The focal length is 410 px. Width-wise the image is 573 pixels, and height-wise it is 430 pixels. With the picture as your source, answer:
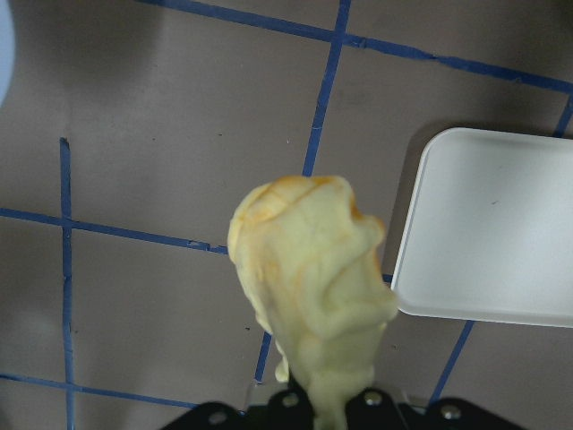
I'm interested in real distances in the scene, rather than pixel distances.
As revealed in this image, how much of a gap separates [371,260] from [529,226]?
15.38 inches

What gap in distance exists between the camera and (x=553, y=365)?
0.532 meters

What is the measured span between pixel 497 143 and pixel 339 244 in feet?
1.146

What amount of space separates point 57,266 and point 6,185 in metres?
0.103

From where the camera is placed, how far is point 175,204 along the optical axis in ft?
1.448

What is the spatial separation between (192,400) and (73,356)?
6.46 inches

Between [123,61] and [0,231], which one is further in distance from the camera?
[0,231]

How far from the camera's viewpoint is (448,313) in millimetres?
492

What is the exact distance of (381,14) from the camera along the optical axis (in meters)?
0.368

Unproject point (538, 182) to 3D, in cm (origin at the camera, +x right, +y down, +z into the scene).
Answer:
(25.7, -3.1, 42.9)

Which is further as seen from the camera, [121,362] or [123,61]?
[121,362]

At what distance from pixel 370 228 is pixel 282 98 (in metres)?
0.288

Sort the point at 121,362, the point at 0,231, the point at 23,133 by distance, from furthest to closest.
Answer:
the point at 121,362 > the point at 0,231 > the point at 23,133

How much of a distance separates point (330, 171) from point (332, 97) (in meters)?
0.075

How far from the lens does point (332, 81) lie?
0.391 m

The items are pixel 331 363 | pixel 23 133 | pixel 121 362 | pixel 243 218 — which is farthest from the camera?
pixel 121 362

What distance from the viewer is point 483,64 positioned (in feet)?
1.261

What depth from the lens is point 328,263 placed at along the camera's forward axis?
0.128m

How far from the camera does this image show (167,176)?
429mm

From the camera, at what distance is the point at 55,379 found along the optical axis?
0.542 m

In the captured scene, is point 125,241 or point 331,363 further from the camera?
point 125,241

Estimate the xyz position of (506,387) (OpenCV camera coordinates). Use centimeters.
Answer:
(28.5, 23.3, 54.7)

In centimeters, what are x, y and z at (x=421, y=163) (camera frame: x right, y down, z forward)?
(13.0, -4.9, 41.7)
